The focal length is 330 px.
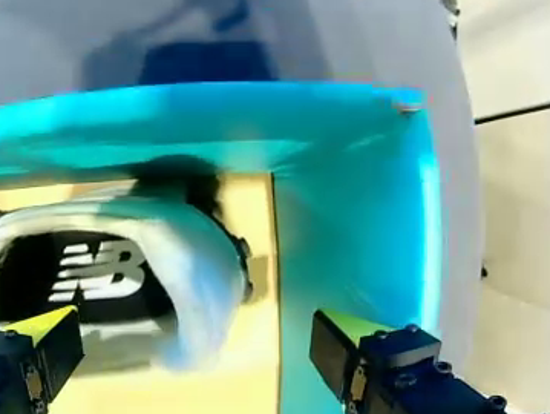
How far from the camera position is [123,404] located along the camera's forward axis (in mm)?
188

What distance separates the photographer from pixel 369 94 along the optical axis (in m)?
0.078

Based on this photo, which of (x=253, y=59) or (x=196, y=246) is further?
(x=253, y=59)

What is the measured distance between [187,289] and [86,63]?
6.97 inches

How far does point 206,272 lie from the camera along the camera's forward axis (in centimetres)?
9.8

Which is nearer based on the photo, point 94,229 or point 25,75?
point 94,229

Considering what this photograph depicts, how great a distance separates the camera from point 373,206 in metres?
0.111

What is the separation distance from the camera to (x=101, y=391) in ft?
0.598

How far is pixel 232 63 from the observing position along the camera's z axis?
207 mm

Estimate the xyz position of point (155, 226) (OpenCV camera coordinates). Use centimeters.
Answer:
(-3.8, 0.6, 9.8)

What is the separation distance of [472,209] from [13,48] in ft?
1.407

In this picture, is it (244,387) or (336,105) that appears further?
(244,387)

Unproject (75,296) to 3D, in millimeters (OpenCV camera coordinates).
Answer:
(-98, 48, 137)

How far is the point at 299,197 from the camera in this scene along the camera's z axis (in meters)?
0.175

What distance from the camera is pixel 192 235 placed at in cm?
10.4

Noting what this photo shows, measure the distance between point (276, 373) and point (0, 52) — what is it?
0.318 metres

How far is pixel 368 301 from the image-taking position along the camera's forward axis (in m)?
0.118

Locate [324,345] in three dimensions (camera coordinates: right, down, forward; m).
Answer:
(0.019, 0.047, 0.104)

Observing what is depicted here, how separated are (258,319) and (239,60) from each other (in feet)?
0.589

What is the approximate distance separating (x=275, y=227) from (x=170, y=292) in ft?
0.430

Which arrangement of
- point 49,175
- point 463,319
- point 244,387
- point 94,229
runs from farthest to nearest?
point 463,319 → point 244,387 → point 49,175 → point 94,229

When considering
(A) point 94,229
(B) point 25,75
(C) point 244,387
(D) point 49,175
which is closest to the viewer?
(A) point 94,229

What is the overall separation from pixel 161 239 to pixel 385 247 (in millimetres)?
74
